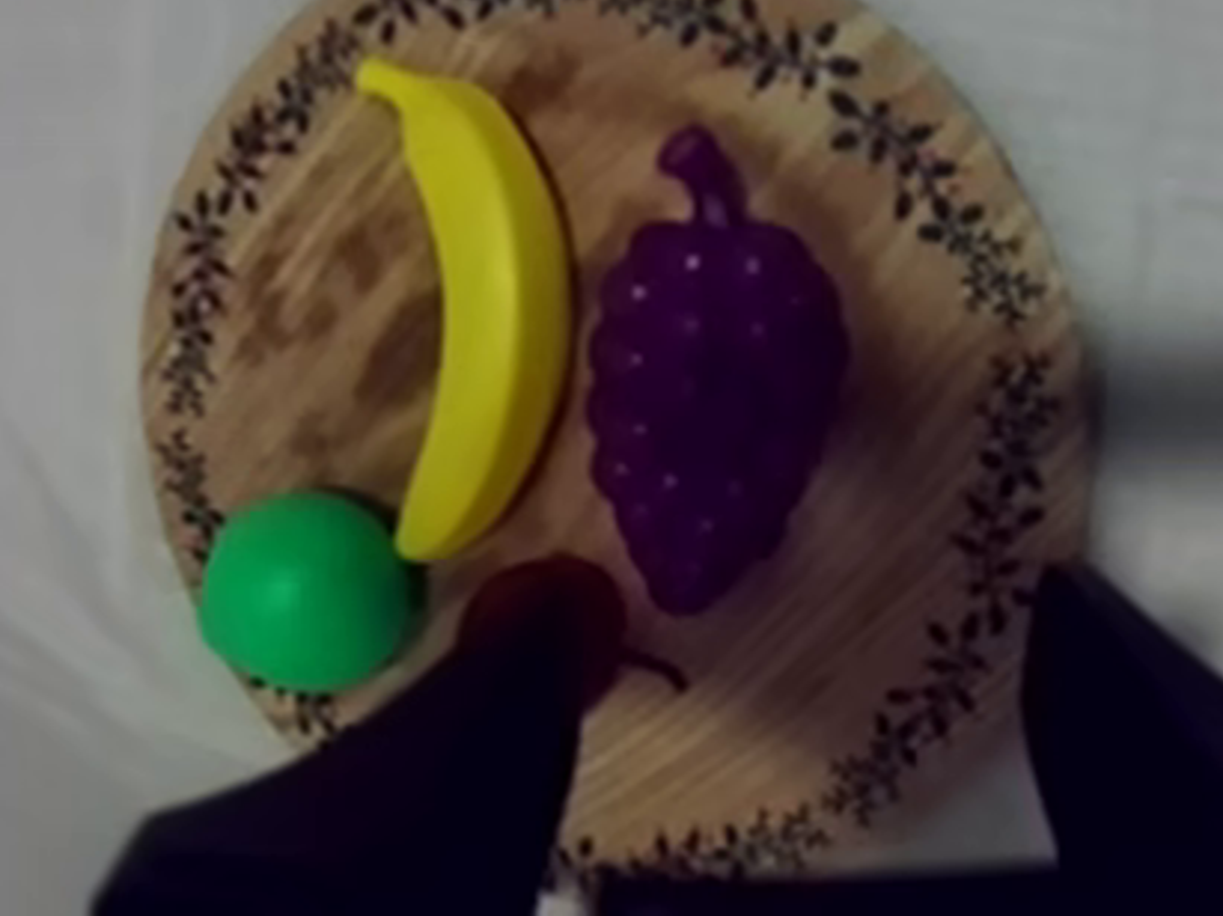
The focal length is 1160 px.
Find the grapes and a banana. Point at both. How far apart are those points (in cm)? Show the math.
Grapes: at (709, 408), depth ≈ 29.2 cm
Banana: at (489, 304), depth ≈ 31.8 cm
Offset across the image ≈ 7.0 cm
Depth offset = 31.8 - 29.2 = 2.6 cm
Distance = √(offset across the image² + depth offset²) = √(7.0² + 2.6²) = 7.5 cm
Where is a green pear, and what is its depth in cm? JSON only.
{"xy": [310, 590], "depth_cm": 32.5}
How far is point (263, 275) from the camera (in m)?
0.367
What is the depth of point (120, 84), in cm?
37.8
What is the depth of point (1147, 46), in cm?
30.4
